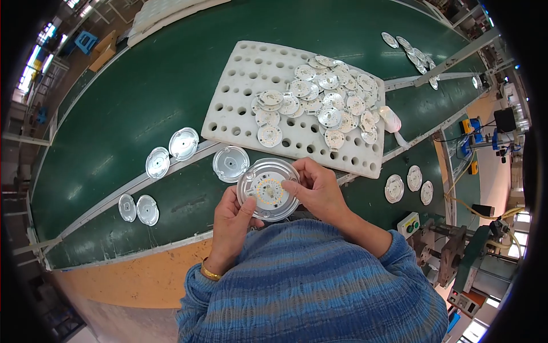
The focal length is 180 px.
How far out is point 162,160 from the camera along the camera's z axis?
49.7cm

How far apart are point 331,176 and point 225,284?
22.2 cm

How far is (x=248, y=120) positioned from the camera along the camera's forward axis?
46.9 cm

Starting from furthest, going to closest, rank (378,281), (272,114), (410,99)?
1. (410,99)
2. (272,114)
3. (378,281)

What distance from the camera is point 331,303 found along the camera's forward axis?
0.15 m

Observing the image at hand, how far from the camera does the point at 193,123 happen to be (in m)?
0.50

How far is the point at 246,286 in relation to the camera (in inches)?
7.48

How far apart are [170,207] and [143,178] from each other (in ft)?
0.49

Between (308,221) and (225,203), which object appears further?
(308,221)

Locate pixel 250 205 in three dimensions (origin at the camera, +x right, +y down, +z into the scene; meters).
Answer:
(-0.032, 0.056, 0.280)

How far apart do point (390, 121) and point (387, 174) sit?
19.8 centimetres

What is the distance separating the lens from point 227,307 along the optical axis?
166 mm

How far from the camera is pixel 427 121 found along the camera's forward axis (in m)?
0.54

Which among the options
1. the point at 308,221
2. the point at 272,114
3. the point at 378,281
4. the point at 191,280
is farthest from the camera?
the point at 272,114

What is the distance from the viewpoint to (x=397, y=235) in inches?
10.42

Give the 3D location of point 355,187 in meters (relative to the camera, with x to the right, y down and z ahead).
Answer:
(0.291, 0.055, 0.553)

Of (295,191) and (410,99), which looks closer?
(295,191)

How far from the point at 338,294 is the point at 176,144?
563 millimetres

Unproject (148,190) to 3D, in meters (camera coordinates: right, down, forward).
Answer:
(-0.423, 0.068, 0.501)

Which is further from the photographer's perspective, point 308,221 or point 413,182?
point 413,182

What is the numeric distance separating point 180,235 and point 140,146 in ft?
1.14

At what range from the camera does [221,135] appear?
468 mm

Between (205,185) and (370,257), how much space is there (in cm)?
46.6
